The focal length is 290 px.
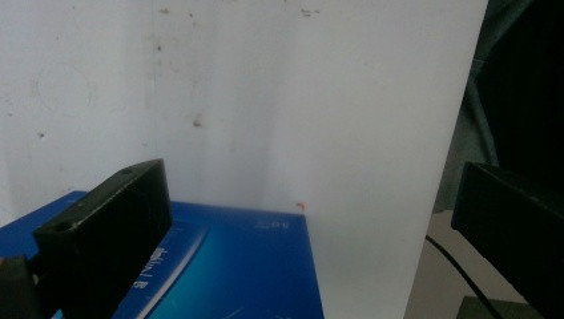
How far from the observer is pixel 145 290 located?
0.179 meters

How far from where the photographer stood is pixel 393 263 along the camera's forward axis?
13.14 inches

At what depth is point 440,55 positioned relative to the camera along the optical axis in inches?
10.66

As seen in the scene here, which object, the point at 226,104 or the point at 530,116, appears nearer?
the point at 226,104

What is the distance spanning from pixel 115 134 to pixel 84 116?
33mm

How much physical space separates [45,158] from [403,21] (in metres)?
0.374

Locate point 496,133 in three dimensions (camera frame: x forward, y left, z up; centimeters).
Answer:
(36.9, -27.6, 3.4)

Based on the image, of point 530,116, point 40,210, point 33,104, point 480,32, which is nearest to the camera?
point 40,210

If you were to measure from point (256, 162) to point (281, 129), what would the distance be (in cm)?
4.3

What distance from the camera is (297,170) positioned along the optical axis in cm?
30.0

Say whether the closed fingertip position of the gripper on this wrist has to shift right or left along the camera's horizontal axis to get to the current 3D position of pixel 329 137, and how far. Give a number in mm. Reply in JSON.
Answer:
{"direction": "right", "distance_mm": 38}

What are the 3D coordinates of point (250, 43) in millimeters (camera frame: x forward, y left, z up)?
(265, 29, 107)

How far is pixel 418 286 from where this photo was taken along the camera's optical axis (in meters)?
1.179

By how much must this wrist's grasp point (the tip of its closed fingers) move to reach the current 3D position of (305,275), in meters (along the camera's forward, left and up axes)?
(0.100, -0.007, -0.079)

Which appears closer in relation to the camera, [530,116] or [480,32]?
[530,116]

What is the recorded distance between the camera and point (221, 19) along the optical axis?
0.259 metres

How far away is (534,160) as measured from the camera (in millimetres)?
344

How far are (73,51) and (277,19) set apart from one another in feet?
0.621

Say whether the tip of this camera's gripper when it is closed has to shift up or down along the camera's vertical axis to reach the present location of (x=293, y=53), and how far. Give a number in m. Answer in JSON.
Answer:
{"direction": "up", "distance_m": 0.106}

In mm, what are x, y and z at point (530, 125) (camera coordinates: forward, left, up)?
(338, -292, 40)

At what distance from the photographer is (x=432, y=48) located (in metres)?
0.269

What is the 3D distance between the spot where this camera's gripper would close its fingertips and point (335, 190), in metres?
0.201

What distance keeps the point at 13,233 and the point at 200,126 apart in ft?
0.545

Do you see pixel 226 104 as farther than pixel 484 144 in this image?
No

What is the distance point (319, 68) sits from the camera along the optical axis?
27.2 centimetres

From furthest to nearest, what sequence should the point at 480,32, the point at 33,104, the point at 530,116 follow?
the point at 480,32, the point at 530,116, the point at 33,104

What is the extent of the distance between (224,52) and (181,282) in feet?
0.645
